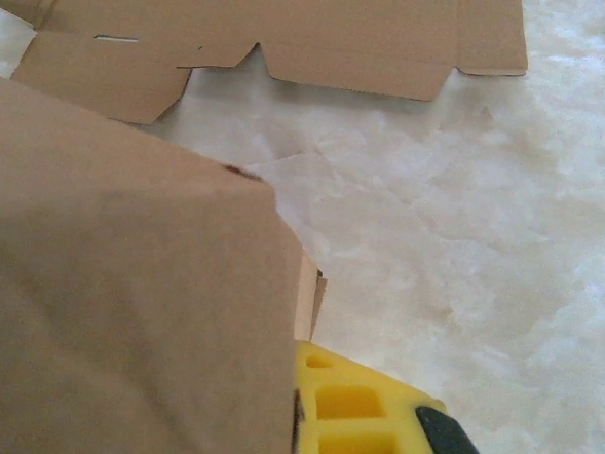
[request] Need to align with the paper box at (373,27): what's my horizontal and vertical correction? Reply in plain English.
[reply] 0.078 meters right and 0.066 meters up.
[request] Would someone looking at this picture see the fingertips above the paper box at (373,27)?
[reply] No.
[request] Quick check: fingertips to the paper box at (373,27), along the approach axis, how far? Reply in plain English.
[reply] 0.286 meters.
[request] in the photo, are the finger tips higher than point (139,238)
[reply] No.
